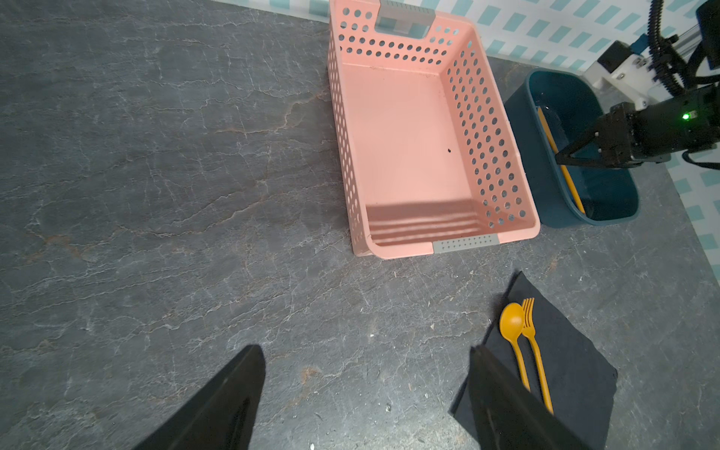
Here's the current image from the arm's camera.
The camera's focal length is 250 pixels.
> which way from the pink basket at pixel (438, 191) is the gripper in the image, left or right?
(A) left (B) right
A
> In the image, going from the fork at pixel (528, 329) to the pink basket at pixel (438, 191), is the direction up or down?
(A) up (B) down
A
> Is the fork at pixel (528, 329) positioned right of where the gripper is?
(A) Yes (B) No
A
